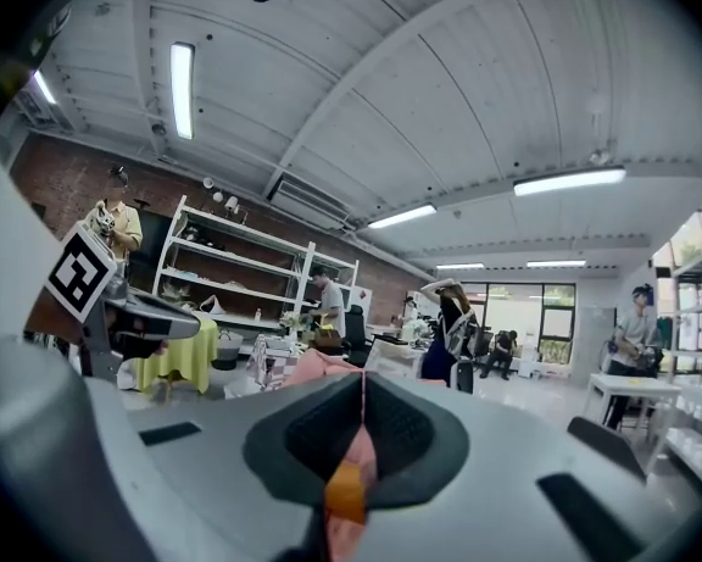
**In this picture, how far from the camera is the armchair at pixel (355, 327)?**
Somewhere near 2.77 metres.

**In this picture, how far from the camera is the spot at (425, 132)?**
Somewhere near 1.42 metres.

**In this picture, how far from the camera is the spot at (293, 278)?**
Somewhere near 3.23 metres.

